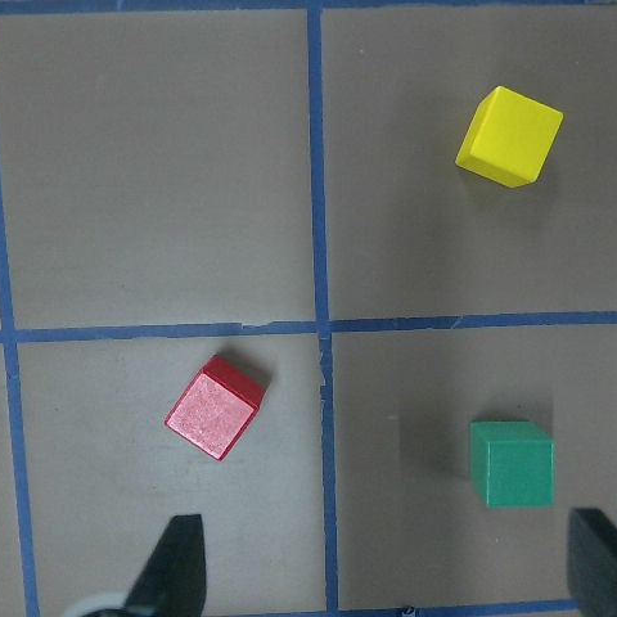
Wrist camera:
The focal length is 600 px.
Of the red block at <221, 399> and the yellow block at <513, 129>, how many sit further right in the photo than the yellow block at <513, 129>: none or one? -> none
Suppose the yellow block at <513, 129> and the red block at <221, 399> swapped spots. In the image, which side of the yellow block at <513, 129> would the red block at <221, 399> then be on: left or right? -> right
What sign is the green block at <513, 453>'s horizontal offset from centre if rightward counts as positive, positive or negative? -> positive
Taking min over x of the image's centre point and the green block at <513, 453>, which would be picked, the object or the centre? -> the centre
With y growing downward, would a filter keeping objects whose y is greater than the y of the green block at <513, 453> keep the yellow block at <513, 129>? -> no
